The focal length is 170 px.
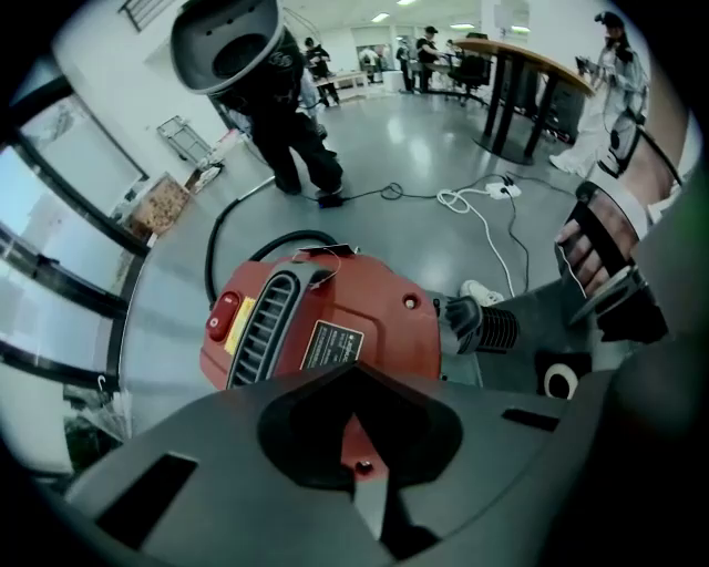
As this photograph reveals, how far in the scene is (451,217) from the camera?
2.377ft

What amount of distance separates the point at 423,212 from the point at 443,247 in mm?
222

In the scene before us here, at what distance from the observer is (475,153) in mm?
912

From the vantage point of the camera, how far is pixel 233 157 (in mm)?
1802

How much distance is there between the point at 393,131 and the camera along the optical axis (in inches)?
47.22

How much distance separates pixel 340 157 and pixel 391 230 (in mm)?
840

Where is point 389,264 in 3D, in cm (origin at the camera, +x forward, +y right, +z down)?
(68.4, 15.3, -7.4)

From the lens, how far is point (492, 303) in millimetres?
507

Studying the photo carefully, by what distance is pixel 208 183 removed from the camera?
1594 mm

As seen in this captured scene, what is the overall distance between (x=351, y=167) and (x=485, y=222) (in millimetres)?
889

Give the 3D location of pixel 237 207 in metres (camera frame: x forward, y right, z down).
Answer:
(1.059, -0.861, -0.559)

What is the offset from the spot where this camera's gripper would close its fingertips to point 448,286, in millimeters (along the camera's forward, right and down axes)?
(494, 364, -36)

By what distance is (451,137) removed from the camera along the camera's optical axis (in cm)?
103.9

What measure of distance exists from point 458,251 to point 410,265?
227 mm

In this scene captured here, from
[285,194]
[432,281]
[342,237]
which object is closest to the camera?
[432,281]

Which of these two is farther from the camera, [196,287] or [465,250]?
[196,287]

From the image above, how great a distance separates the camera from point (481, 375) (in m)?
0.447

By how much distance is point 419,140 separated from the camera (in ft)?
3.518

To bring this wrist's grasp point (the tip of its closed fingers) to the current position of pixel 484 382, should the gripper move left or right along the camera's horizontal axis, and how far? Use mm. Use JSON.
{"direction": "right", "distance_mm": 438}

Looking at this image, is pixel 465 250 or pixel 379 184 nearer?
pixel 465 250

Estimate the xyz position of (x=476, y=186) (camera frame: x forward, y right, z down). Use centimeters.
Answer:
(77.6, 73.0, -56.1)

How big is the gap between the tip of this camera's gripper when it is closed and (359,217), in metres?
0.797

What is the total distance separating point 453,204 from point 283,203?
996 millimetres

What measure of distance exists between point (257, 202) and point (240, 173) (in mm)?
829

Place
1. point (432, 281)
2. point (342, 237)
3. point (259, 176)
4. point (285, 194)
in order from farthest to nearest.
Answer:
point (259, 176) → point (285, 194) → point (342, 237) → point (432, 281)
